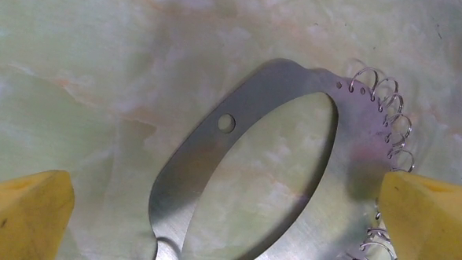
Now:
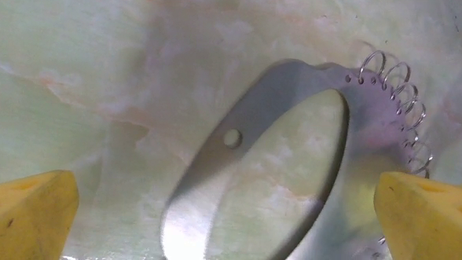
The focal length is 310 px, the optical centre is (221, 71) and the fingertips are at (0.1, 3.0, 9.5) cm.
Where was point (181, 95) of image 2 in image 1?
[185, 96]
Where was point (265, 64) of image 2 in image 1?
[260, 63]
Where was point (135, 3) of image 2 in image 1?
[143, 11]
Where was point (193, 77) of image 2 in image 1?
[196, 79]
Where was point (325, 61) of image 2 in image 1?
[317, 66]
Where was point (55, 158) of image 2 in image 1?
[70, 153]
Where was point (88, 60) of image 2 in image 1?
[100, 62]
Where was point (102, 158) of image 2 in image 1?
[113, 154]
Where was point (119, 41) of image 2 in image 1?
[129, 45]
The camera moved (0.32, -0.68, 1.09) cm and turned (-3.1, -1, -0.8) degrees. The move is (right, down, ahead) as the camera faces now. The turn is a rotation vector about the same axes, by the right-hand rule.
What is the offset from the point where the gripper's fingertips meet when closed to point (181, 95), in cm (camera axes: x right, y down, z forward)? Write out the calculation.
Same point in image 1: (185, 96)
Lens distortion: small
Without the rotation = (185, 96) rotated by (3.1, 1, 0.8) degrees = (190, 79)
Parallax in y = 79 - 95 = -16 px
Pixels from centre = 79 - 71 = 8 px
Depth = (focal length * move down - pixels from centre * move ahead) / parallax = (310 * (-0.68) - 8 * 1.09) / (-16) = (-210.8 - 8.72) / (-16) = -219.52 / (-16) = 13.7 cm
Right of the camera = (x - centre x) * depth / focal length = (181 - 221) * 13.7 / 310 = -1.8 cm
Down from the camera = (y - centre y) * depth / focal length = (95 - 71) * 13.7 / 310 = 1.1 cm
Offset = (right, down, depth) - fingertips = (-1.8, 1.1, 13.7) - (0.1, 3.0, 9.5) = (-1.9, -1.9, 4.2) cm
Would the fingertips close on that exact spot? no
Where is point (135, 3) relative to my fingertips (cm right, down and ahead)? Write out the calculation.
Same point in image 1: (143, 11)
Lens distortion: small
Without the rotation = (143, 11) rotated by (3.1, 1, 0.8) degrees = (149, -7)
Parallax in x = 149 - 135 = 14 px
Pixels from centre = 149 - 221 = -72 px
Depth = (focal length * move right - pixels from centre * move ahead) / parallax = (310 * 0.32 - (-72) * 1.09) / 14 = (99.2 - (-78.48)) / 14 = 177.68 / 14 = 12.7 cm
Right of the camera = (x - centre x) * depth / focal length = (135 - 221) * 12.7 / 310 = -3.5 cm
Down from the camera = (y - centre y) * depth / focal length = (3 - 71) * 12.7 / 310 = -2.8 cm
Offset = (right, down, depth) - fingertips = (-3.5, -2.8, 12.7) - (0.1, 3.0, 9.5) = (-3.6, -5.8, 3.2) cm
Would the fingertips close on that exact spot? no
